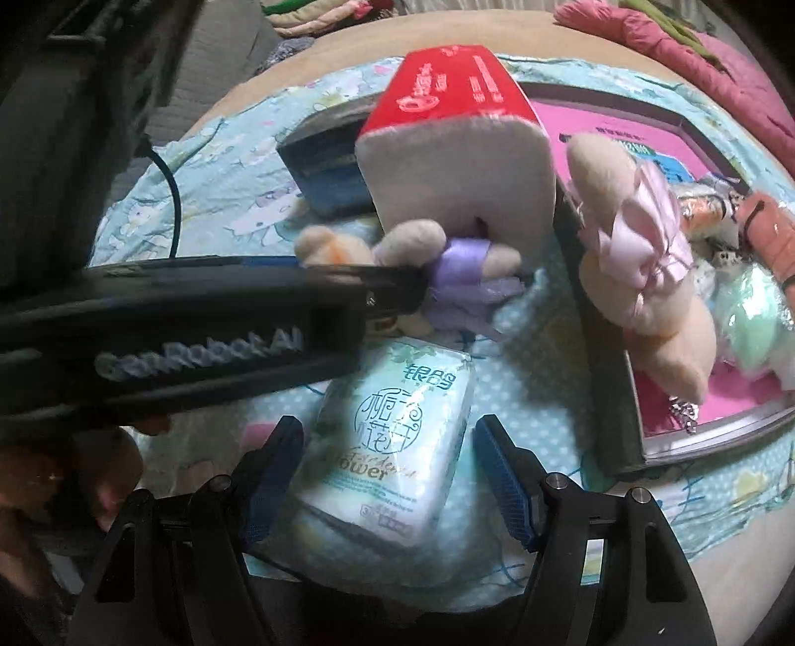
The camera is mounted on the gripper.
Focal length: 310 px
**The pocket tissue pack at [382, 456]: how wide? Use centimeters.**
5.5 centimeters

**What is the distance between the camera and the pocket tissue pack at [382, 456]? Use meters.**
0.099 meters

